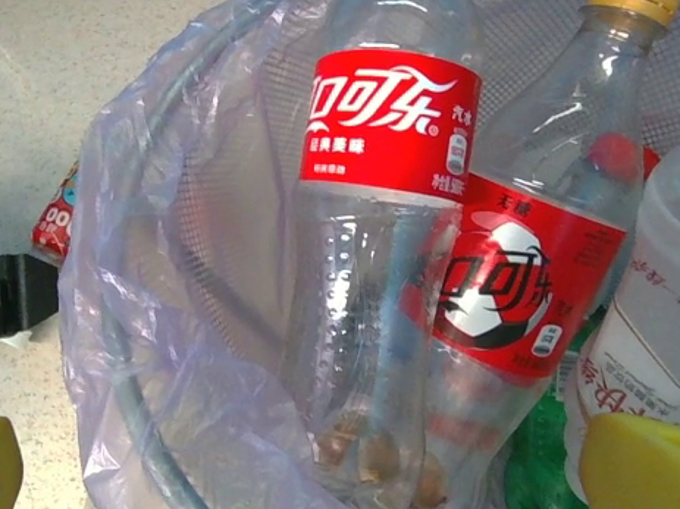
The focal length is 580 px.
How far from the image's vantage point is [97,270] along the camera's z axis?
0.17 m

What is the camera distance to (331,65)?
19.8 cm

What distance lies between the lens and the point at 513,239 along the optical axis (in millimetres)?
214

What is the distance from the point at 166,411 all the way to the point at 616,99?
198mm

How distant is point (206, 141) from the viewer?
8.51 inches

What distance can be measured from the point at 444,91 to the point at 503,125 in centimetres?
4.9

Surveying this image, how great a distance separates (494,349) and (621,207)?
7.2cm

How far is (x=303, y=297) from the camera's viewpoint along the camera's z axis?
20.6 centimetres

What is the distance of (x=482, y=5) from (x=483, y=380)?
15.8cm

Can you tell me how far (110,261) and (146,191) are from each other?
0.03 metres

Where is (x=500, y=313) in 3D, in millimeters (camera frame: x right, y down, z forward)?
(58, 21, 217)

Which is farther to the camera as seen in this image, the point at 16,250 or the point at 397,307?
the point at 16,250

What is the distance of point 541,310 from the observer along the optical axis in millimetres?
218

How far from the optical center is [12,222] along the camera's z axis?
1.855 ft

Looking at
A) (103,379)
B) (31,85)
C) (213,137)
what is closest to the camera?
(103,379)

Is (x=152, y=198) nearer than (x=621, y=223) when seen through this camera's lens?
Yes

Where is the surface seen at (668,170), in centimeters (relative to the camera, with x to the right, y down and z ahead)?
(11.4, -2.9, 20.7)

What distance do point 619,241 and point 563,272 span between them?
1.15 inches

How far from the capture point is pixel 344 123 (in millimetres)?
192

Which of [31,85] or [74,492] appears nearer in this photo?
[74,492]

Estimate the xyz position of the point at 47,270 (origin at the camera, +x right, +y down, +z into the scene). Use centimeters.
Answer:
(-23.4, 1.3, 44.2)

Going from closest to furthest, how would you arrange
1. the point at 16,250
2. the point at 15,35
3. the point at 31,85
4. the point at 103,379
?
the point at 103,379
the point at 16,250
the point at 31,85
the point at 15,35

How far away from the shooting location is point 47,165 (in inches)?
23.34
